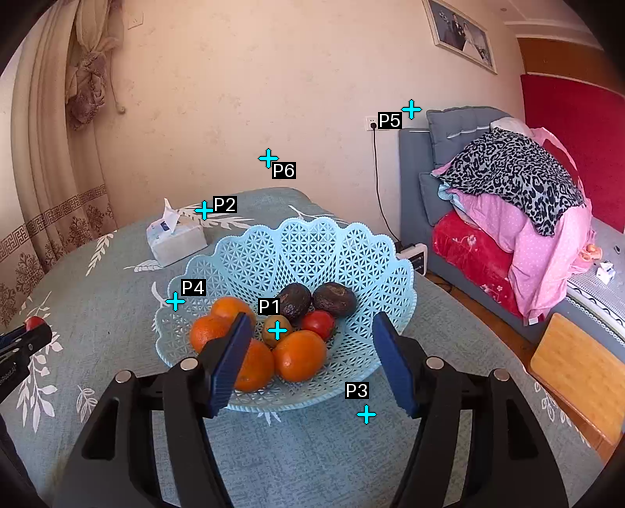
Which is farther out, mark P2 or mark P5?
Mark P5.
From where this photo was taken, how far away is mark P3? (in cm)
13.1cm.
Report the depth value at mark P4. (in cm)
19.5cm.
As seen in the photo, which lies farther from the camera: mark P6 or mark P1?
Mark P6.
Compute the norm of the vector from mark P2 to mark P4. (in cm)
37.5cm.
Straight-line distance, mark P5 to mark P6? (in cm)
100.9cm.
